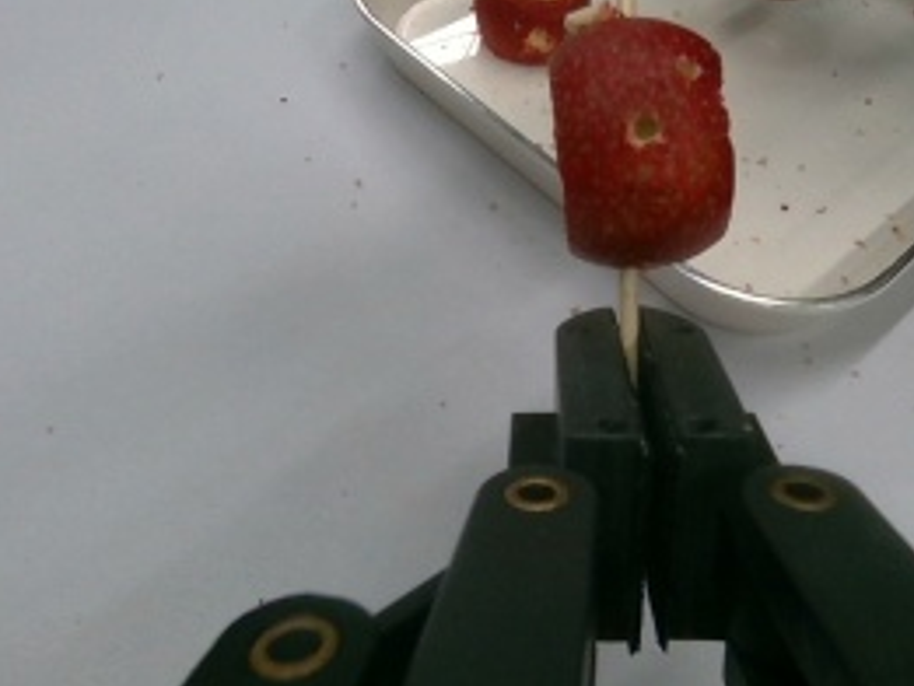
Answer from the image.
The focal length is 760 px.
> Depth reading at the cored red fruit at 639,68, in inches? Reply in plain English.
The cored red fruit at 639,68 has a depth from the camera of 3 inches.
> Tell me if the cored red fruit at 639,68 would slide into a 2 inches opening without touching the sides.
Yes.
> longest dimension the cored red fruit at 639,68
I need it in inches. Reply in plain English.
Measured along its longest side, the cored red fruit at 639,68 is about 1 inch.
> Depth reading at the tray, in inches? Reply in plain English.
The photo places the tray at a depth of 8 inches.
